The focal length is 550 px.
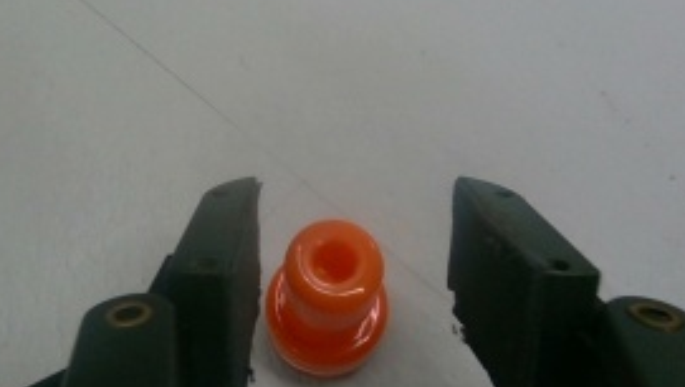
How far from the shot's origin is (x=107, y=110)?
5.97 inches

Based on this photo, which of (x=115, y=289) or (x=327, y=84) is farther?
(x=327, y=84)

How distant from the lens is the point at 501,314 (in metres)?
0.082

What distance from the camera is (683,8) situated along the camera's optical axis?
19.4 centimetres

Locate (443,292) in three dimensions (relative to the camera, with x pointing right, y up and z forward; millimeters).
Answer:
(24, -24, 135)

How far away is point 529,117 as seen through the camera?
0.164 m

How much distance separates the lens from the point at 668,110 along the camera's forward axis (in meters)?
0.171

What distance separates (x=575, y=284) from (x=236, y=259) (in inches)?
1.76

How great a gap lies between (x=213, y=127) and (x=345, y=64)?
1.77 inches

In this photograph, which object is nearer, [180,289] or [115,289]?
[180,289]

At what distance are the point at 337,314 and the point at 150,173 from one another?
0.073 metres

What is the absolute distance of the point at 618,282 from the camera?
0.141m

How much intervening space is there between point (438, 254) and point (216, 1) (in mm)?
108

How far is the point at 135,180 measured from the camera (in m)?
0.141

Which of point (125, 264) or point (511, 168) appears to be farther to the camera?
point (511, 168)

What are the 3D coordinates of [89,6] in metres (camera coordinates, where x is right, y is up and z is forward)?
(-0.081, 0.060, 0.171)

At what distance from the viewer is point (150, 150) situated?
146 mm
